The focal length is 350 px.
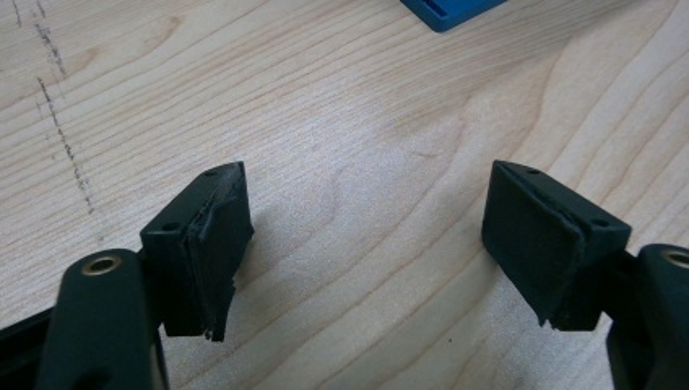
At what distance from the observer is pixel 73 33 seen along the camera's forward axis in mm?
141

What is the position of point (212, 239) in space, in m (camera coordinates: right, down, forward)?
(-0.027, 0.009, 0.072)

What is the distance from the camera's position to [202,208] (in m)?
0.072

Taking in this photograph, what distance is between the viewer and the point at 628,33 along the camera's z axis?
0.143 metres

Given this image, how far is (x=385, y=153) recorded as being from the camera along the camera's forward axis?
118mm

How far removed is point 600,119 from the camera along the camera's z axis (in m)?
0.124

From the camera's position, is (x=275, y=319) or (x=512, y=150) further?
(x=512, y=150)

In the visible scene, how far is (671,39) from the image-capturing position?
0.142 meters

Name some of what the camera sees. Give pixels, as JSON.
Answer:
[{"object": "rack", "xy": [450, 13]}]

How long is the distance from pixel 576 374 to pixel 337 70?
0.120m

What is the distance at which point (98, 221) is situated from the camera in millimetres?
107

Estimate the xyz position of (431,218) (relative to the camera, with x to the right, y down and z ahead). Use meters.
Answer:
(0.027, 0.007, 0.108)

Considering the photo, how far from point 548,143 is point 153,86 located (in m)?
0.142

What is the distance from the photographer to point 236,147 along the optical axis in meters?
0.119

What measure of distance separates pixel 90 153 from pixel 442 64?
12.9 cm

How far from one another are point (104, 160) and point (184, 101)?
0.108 feet

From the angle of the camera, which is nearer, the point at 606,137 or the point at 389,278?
the point at 389,278

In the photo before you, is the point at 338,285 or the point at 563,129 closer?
the point at 338,285
